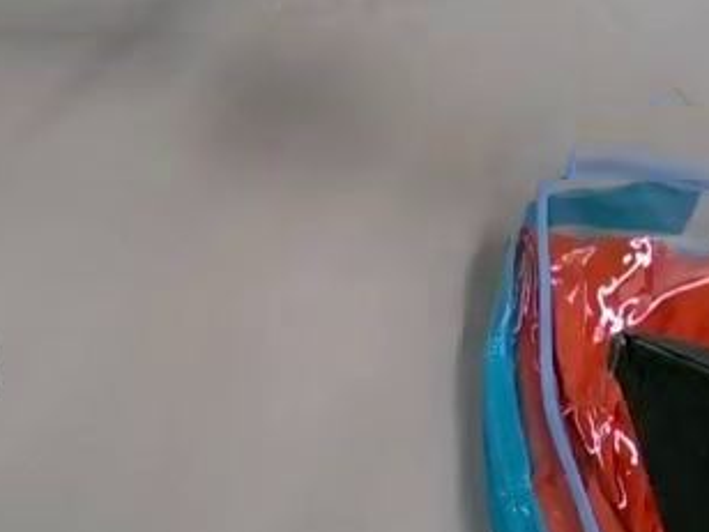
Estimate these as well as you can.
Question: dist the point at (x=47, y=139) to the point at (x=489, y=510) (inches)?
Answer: ~8.2 inches.

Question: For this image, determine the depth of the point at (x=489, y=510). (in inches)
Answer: ~9.8 inches.

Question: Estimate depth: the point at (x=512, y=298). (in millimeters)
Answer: ~290 millimeters.

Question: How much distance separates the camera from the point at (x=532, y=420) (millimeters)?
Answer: ~263 millimeters.

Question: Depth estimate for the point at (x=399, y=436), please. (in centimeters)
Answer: ~27.4 centimeters.

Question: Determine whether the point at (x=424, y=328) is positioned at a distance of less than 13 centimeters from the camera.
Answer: No.

